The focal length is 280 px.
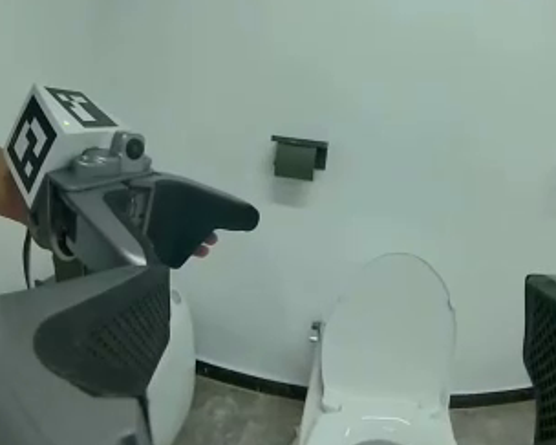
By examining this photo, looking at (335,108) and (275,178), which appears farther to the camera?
(275,178)

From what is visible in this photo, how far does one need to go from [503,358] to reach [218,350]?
117.9 centimetres

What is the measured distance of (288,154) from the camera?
850mm

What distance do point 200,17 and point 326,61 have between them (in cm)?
58.9

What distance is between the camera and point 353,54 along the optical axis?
811mm

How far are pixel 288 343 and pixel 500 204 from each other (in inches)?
37.69

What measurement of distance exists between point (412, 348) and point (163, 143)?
3.661ft

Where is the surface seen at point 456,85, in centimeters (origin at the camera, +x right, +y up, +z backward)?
(61.3, 45.0, -73.7)

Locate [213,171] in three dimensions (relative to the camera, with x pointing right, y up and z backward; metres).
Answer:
(-0.250, 0.186, -1.051)

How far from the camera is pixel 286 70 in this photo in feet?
2.924

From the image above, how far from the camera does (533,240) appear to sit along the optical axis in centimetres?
78.4

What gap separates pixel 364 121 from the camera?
85.7 centimetres

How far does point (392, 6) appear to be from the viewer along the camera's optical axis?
728 mm

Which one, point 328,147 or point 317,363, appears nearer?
point 317,363

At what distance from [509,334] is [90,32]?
2.326m

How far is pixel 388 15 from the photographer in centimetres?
74.1

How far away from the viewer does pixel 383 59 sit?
787 millimetres

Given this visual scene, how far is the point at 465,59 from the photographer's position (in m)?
0.703

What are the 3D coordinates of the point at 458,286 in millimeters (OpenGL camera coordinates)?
(634, -269, -899)

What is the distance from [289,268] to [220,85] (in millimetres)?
736

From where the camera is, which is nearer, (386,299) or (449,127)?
(386,299)
